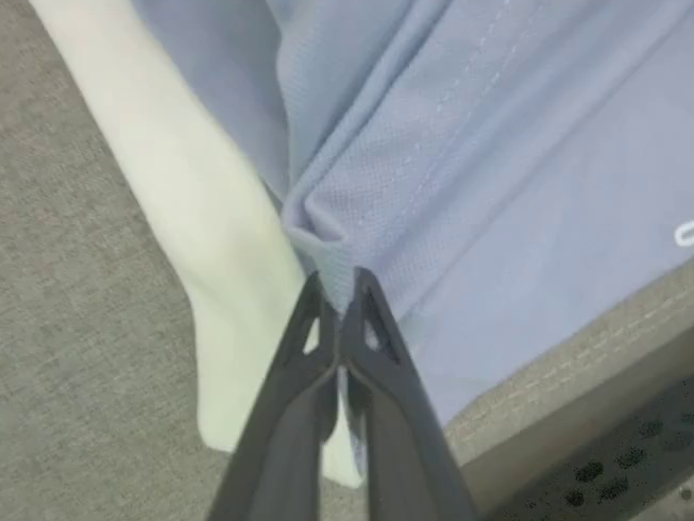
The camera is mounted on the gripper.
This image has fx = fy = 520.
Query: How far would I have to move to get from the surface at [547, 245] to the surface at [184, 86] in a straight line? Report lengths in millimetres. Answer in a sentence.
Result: As the crow flies, the surface at [547, 245] to the surface at [184, 86] is 108 millimetres.
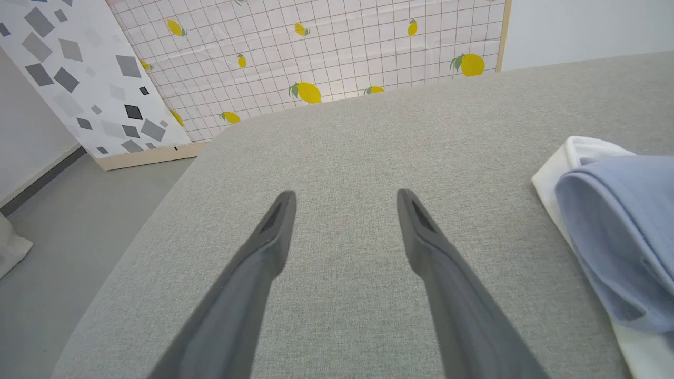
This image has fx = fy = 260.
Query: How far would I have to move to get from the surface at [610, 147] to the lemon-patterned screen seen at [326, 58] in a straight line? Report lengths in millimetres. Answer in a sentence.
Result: As the crow flies, the surface at [610, 147] to the lemon-patterned screen seen at [326, 58] is 841 millimetres.
